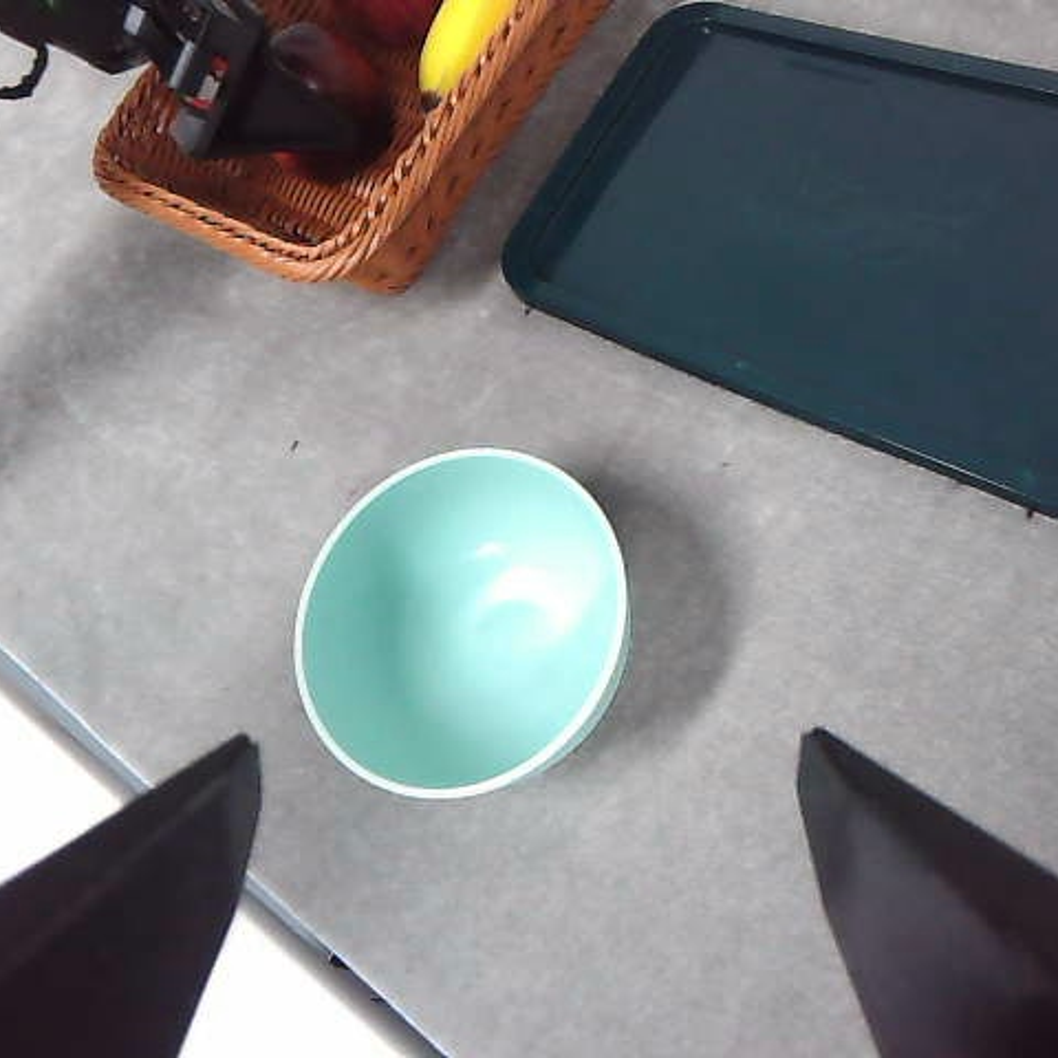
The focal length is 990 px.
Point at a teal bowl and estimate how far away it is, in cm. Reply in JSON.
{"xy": [463, 600], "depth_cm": 38.7}
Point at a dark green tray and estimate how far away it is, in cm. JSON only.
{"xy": [944, 254], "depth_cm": 36.9}
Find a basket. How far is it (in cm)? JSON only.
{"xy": [371, 230], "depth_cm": 40.1}
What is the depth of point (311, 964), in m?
0.366
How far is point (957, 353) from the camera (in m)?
0.353
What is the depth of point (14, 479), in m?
0.514
